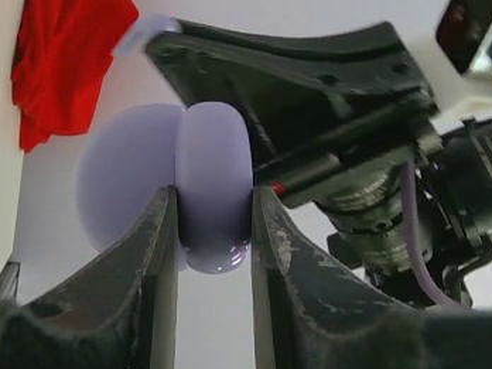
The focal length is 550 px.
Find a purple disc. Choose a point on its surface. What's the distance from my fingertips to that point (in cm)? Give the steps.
Where the fingertips would meet: at (214, 194), depth ≈ 14.9 cm
Purple disc: at (212, 139), depth ≈ 13.9 cm
Forward = object depth − fingertip depth = 13.9 − 14.9 = -1.0 cm
Right of the fingertips ≈ 0.0 cm
Down from the fingertips ≈ -1.5 cm
Total distance = √(forward² + right² + down²) = √((-1.0)² + 0.0² + (-1.5)²) = 1.8 cm
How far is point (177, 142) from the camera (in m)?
0.143
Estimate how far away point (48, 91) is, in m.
0.680
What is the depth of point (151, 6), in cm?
81.8
